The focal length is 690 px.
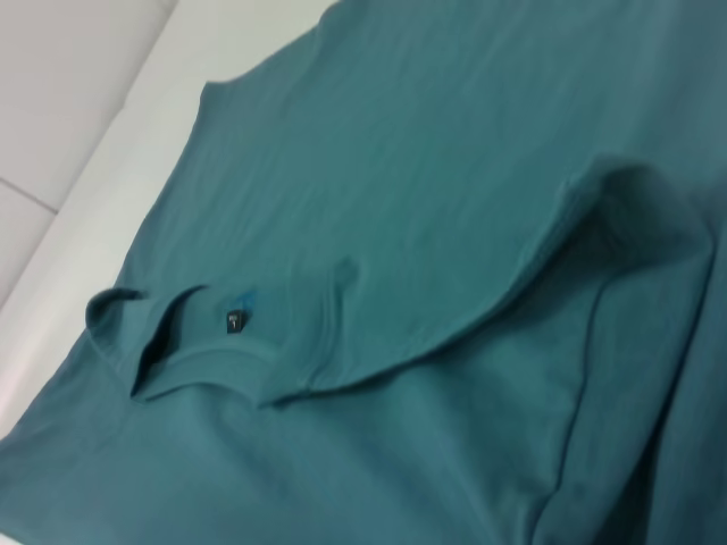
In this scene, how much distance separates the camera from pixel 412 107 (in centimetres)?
39.7

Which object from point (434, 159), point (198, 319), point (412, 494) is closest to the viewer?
point (412, 494)

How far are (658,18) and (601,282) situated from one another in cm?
12.3

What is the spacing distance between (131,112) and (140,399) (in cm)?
60.5

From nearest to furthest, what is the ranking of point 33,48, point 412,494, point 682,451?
point 682,451 < point 412,494 < point 33,48

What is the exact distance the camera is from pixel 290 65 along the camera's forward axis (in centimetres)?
57.0

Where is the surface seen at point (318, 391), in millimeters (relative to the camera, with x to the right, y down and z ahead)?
(-24, 54, 322)

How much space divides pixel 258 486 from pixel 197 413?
3.28 inches

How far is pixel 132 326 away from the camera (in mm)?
512

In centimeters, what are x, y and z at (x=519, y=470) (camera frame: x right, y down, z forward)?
(4.9, 6.4, 22.8)

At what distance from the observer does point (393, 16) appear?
474 millimetres

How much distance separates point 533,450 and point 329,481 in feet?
0.31

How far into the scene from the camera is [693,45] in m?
0.27

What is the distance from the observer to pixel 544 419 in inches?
9.15

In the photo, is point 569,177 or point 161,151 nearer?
point 569,177

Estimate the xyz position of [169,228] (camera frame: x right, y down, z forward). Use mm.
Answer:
(-167, -39, 576)

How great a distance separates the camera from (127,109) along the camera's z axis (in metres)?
0.98

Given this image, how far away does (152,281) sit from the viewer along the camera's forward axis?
54.4 centimetres

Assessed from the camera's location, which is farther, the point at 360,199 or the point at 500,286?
the point at 360,199

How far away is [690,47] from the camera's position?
27.4cm

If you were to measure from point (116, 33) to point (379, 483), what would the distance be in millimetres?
970

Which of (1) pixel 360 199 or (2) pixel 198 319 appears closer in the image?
(1) pixel 360 199

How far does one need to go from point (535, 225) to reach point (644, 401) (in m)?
0.09
